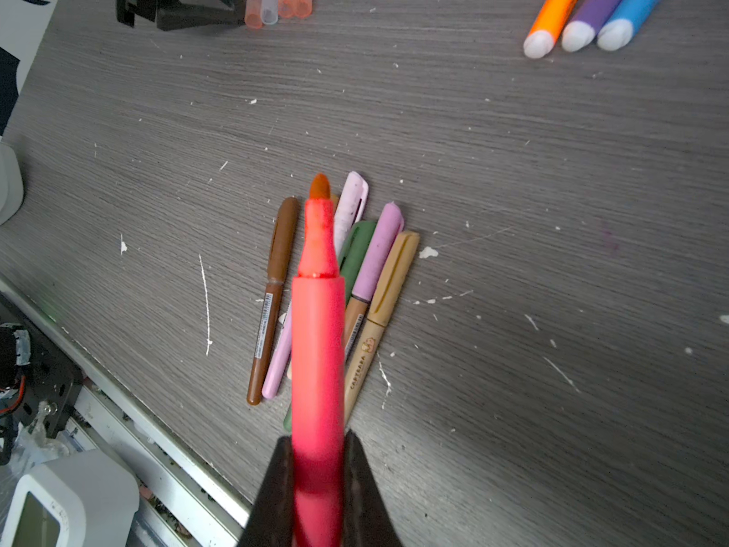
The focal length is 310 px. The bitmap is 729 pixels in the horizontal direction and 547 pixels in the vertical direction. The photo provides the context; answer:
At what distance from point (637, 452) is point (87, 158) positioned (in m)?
0.496

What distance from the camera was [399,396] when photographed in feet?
0.615

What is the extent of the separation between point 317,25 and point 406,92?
103mm

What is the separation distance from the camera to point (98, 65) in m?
0.322

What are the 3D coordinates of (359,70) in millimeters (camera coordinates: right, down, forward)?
(-6, -142, 233)

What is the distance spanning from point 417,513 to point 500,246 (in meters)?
0.148

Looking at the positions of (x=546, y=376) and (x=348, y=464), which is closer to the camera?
(x=348, y=464)

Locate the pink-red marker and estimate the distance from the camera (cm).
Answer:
(318, 332), 7.6 cm

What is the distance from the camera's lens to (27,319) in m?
0.280

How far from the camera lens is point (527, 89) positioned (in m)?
0.203

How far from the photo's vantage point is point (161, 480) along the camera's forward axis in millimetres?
213

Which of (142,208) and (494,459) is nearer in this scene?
(494,459)

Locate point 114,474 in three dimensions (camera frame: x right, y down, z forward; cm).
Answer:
(-18.9, 14.3, 20.5)

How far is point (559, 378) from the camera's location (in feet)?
0.569

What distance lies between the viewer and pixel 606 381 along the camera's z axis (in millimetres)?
170

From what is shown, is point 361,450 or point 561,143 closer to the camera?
point 361,450

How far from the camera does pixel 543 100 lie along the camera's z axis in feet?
0.654

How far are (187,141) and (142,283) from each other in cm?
13.0
